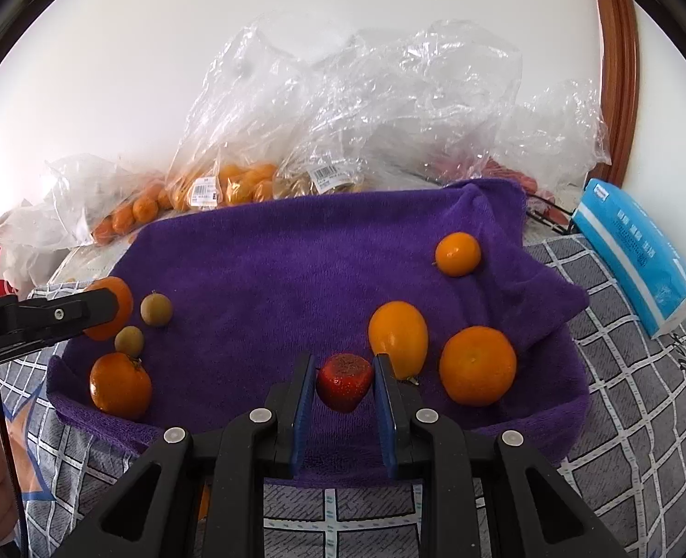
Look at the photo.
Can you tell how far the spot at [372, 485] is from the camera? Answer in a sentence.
The camera sees the spot at [372, 485] at a depth of 4.1 inches.
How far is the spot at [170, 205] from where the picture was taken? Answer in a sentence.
Relative to the camera, the spot at [170, 205] sits at a depth of 13.9 inches.
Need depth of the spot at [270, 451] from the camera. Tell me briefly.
The scene depth at the spot at [270, 451] is 2.6 inches.
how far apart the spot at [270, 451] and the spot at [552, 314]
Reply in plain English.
Straight-line distance, the spot at [270, 451] to the spot at [552, 314]: 5.9 inches.
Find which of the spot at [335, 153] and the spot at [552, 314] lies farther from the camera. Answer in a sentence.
Of the two, the spot at [335, 153] and the spot at [552, 314], the farther is the spot at [335, 153].
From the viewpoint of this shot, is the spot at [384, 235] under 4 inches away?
nope
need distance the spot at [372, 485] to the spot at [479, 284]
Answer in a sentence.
The estimated distance from the spot at [479, 284] to the spot at [372, 485] is 5.7 inches.
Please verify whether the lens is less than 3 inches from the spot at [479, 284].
nope
